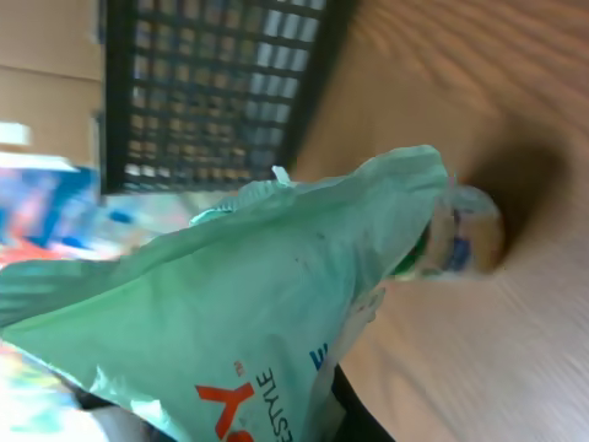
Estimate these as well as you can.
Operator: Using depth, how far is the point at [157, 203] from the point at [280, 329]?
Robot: 97.0 cm
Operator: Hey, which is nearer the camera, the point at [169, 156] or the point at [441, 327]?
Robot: the point at [441, 327]
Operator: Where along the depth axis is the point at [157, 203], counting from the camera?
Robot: 97.9 cm
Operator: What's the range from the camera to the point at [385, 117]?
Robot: 39.0 cm
